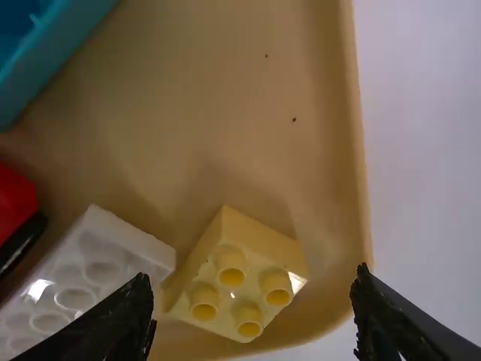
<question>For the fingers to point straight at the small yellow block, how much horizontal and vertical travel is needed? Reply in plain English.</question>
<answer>That's 0.1 centimetres to the right and 0.5 centimetres up.</answer>
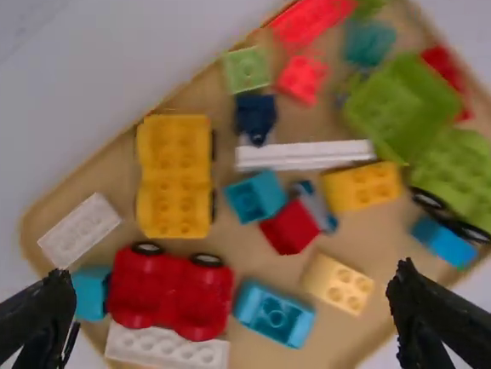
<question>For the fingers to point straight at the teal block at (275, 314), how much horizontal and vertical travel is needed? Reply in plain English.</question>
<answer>That's 3.9 centimetres to the right and 14.8 centimetres down.</answer>
